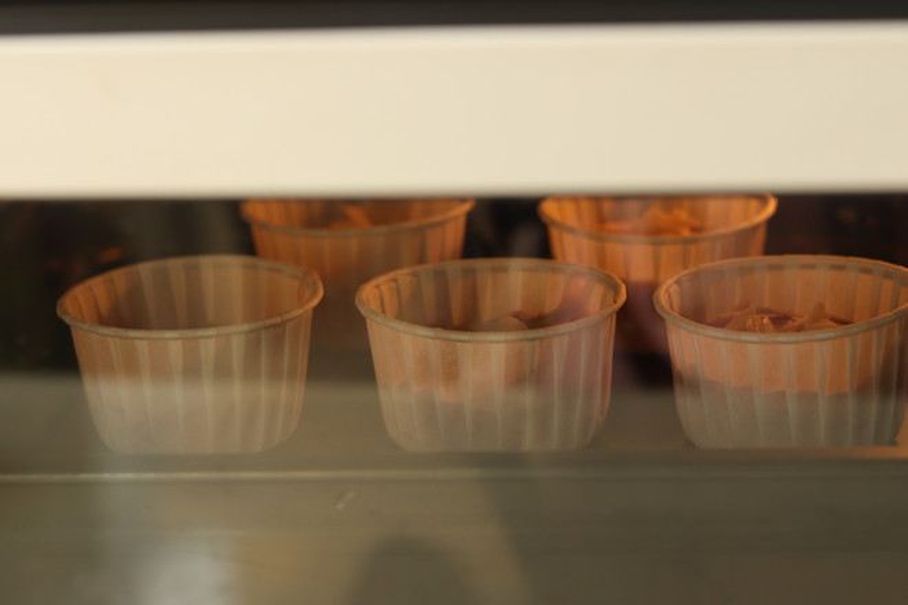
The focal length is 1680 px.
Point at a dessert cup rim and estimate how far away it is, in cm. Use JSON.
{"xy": [491, 334], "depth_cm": 42.7}
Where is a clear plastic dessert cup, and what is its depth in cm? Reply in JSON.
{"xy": [491, 352], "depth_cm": 43.0}
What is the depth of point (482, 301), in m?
0.474
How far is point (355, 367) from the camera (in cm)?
48.6
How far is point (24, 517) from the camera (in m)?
0.442
